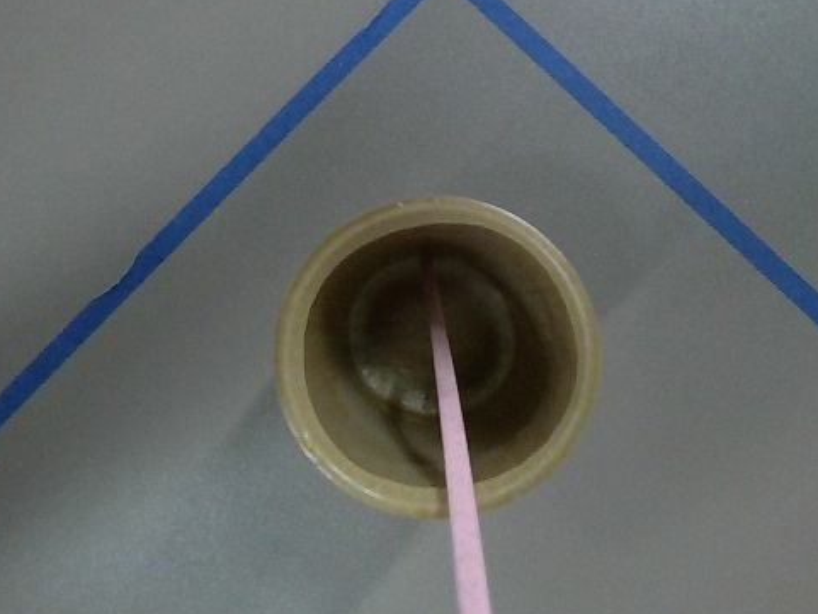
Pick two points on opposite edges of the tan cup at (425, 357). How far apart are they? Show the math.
True span ≈ 8.2 cm
Edge pixels: (277, 385), (595, 327)
Span in pixels = √((595 - 277)² + (385 - 327)²) = 323 px
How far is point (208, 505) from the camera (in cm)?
32.4
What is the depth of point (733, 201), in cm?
32.9
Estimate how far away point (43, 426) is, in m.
0.327
